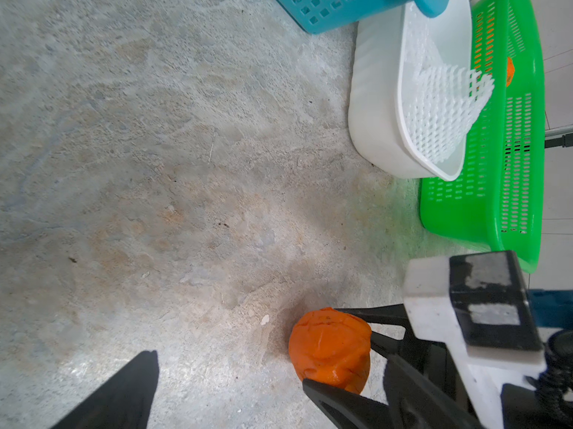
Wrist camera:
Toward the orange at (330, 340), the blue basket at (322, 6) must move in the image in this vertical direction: down.
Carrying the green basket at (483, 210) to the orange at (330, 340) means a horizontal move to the left in the frame.
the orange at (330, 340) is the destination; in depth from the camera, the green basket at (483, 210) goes closer
